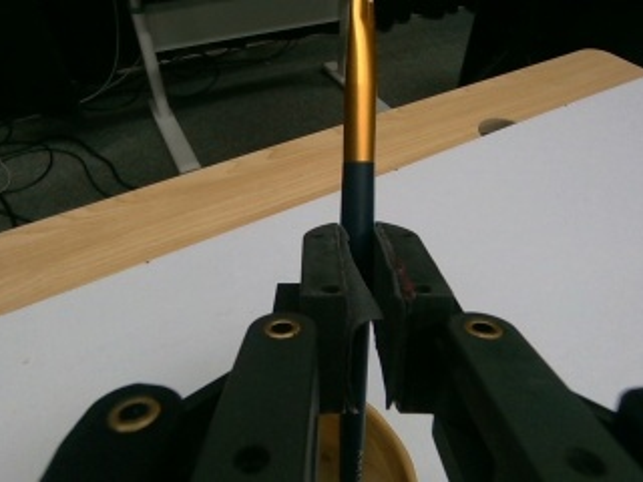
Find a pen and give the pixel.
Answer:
[360,91]

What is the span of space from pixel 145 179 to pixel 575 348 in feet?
4.625

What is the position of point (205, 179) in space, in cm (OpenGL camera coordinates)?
(-9.8, 5.2, -37.0)

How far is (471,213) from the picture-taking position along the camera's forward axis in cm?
32.1

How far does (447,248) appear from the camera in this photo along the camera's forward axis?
0.299 metres

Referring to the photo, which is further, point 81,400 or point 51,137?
point 51,137

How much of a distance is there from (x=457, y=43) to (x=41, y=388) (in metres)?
2.258

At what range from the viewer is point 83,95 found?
1.686m

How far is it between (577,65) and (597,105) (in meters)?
0.130

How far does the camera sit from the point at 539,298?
273 millimetres

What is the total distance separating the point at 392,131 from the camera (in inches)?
16.65

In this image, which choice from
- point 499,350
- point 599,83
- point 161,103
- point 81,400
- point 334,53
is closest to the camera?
point 499,350

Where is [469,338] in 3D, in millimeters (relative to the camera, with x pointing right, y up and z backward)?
(23, -15, -69)

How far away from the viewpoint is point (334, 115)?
167.1cm

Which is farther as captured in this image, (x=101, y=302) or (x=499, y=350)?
(x=101, y=302)

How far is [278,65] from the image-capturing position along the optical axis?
192.6 centimetres

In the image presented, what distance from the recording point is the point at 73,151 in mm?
1519

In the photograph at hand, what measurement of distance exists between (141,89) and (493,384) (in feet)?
6.620
